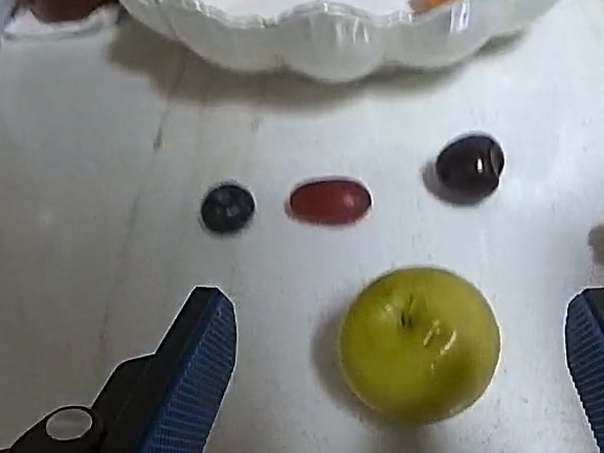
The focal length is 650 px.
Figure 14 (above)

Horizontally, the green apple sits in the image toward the right.
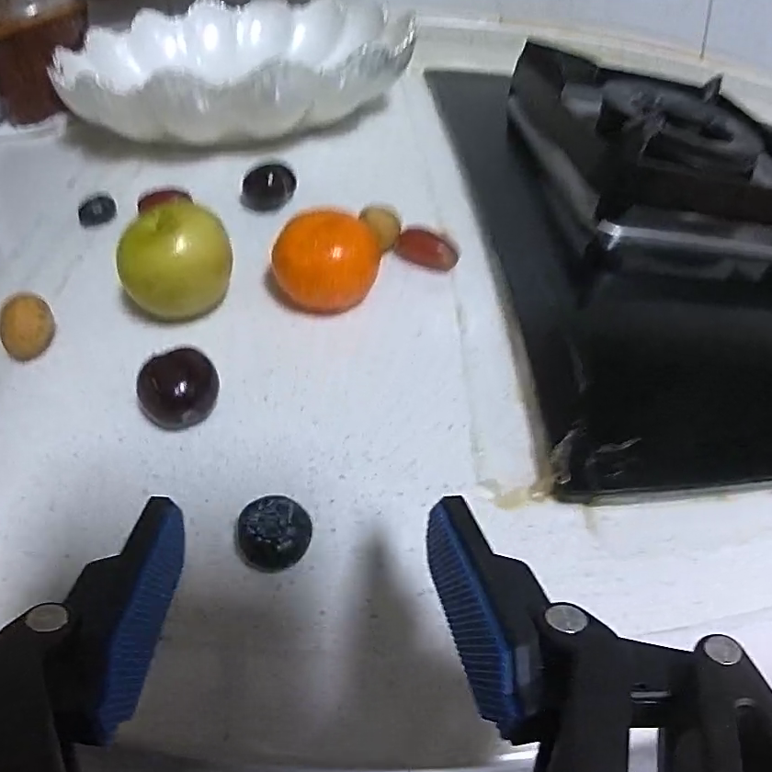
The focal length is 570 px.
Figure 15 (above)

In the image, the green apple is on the left.
